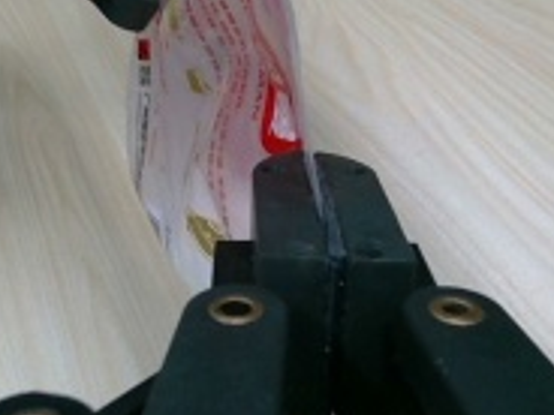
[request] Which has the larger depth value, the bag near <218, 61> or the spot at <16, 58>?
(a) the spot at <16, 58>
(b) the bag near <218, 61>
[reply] (a)
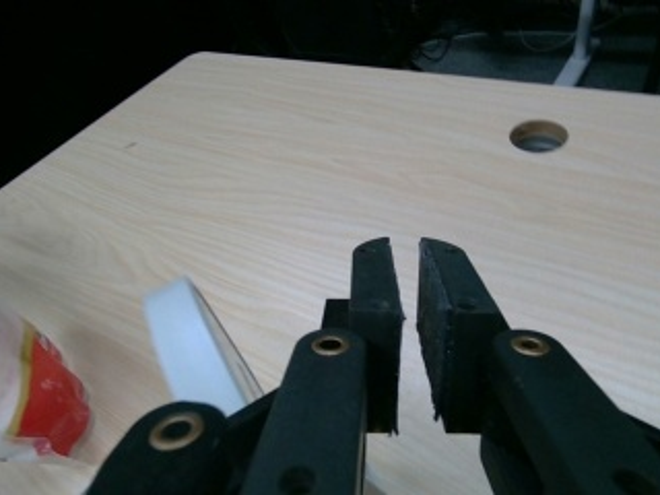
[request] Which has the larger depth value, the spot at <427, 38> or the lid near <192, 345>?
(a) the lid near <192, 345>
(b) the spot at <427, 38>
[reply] (b)
